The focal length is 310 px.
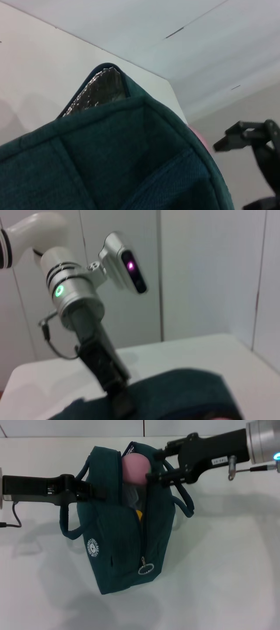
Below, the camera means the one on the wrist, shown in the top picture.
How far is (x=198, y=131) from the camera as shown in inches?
68.36

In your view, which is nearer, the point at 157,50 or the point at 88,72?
the point at 88,72

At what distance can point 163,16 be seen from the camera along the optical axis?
59.1 centimetres

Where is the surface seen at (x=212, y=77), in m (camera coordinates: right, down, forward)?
(0.249, -0.094, 1.074)

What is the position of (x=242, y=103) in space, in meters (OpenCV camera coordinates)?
(0.540, -0.005, 1.658)

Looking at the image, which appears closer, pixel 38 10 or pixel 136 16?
pixel 38 10

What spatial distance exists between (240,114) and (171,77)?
2.874 ft

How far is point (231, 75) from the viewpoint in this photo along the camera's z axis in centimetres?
113.9

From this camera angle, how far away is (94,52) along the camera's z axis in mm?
586

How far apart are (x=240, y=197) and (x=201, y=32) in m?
1.22

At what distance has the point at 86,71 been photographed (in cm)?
53.2

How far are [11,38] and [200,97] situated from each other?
961mm

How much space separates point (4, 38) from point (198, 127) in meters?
1.45

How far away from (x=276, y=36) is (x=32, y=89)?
2.548ft

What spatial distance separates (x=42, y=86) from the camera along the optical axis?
0.41 metres

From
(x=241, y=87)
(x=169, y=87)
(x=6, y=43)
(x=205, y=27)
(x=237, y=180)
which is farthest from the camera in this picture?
(x=237, y=180)

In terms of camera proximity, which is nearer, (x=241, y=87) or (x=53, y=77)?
(x=53, y=77)

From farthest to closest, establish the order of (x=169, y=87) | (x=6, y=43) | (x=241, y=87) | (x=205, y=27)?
(x=241, y=87)
(x=169, y=87)
(x=205, y=27)
(x=6, y=43)

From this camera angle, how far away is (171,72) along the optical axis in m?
0.88

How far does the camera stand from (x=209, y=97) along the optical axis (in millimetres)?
1320

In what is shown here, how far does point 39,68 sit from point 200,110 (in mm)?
1170

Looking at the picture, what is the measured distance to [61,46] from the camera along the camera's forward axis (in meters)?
0.50

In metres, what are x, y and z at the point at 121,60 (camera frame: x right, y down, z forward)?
(-0.040, -0.097, 0.684)
